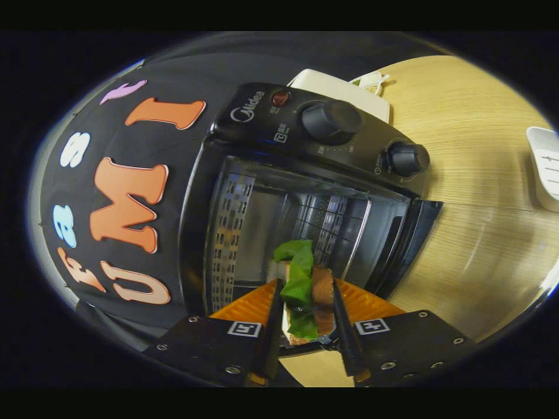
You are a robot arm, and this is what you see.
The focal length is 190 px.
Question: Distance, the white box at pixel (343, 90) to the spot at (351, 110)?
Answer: Around 13.2 centimeters

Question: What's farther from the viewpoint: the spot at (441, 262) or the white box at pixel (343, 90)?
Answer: The white box at pixel (343, 90)

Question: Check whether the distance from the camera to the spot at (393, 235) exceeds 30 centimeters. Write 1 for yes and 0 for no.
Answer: 0

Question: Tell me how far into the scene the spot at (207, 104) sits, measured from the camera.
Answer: Around 48.9 centimeters

